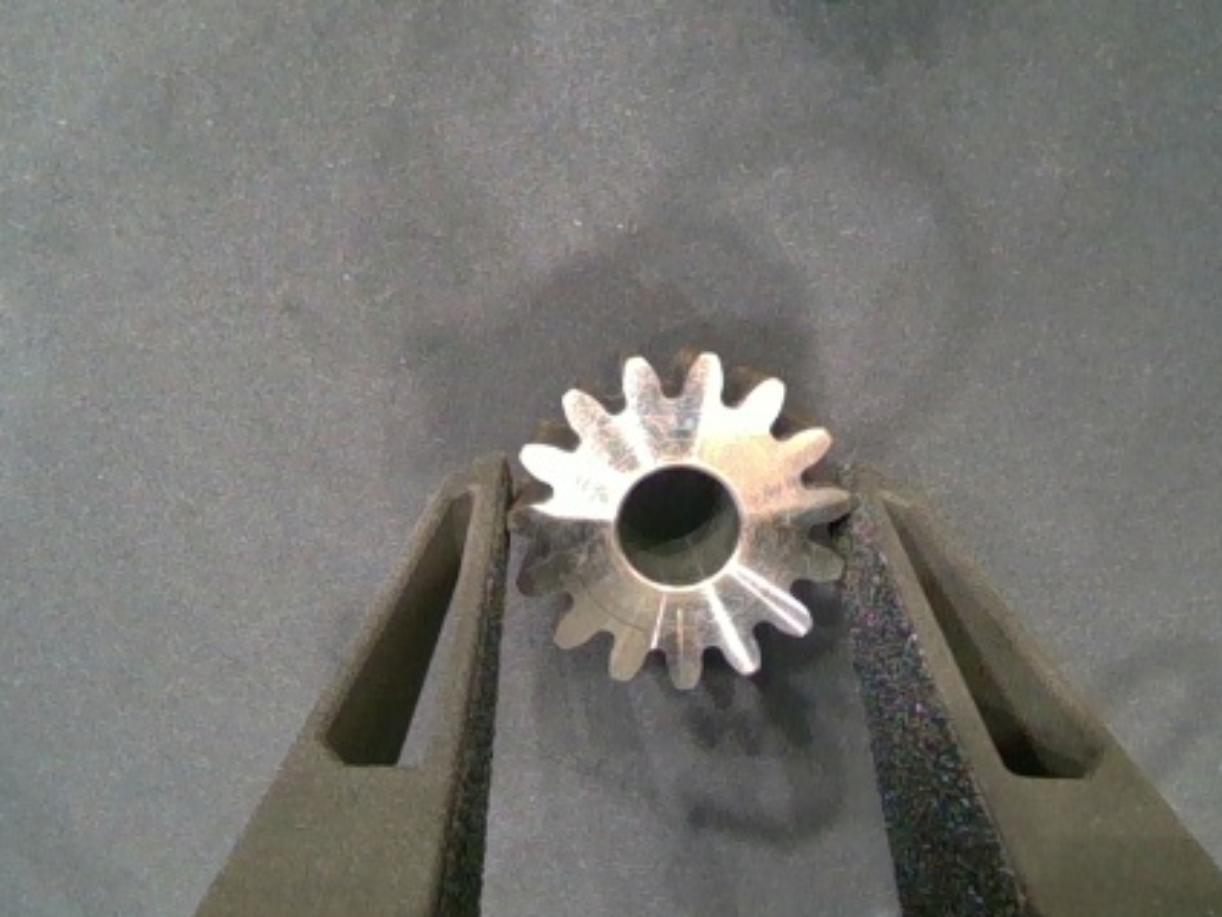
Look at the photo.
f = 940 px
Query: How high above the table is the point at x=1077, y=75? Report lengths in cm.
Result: 0.0 cm.
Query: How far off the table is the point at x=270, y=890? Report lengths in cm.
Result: 8.7 cm.
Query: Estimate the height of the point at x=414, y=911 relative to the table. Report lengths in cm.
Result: 8.9 cm.
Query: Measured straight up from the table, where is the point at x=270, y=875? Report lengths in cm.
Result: 8.6 cm.
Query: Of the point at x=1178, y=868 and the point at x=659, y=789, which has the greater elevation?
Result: The point at x=1178, y=868.
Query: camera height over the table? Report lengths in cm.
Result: 14.7 cm.
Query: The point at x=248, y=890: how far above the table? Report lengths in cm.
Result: 8.7 cm.
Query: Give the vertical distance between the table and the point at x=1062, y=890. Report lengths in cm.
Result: 8.8 cm.
